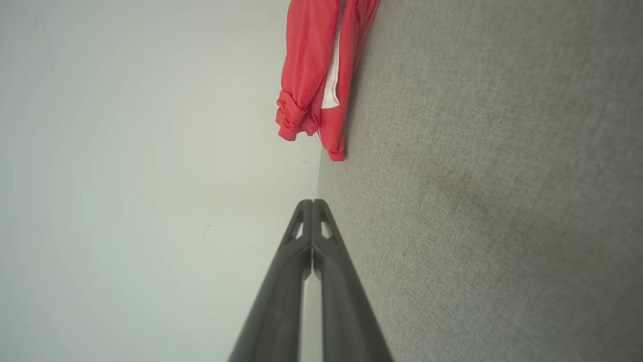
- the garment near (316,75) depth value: 0.244 m.
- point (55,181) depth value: 0.488 m.
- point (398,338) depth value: 0.203 m.
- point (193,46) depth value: 0.447 m.
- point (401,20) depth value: 0.214 m.
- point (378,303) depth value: 0.231 m.
